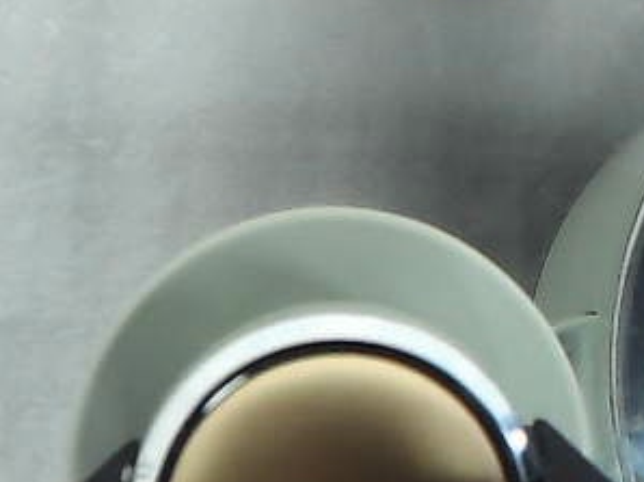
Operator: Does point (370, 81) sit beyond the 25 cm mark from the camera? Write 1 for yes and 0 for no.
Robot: 1
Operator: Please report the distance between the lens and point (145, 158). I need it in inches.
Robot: About 16.7 in
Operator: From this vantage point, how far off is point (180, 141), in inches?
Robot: About 16.7 in
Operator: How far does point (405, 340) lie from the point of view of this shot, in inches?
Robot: About 4.2 in
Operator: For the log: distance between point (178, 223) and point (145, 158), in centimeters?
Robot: About 3.2 cm
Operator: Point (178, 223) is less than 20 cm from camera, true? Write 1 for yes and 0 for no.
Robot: 0
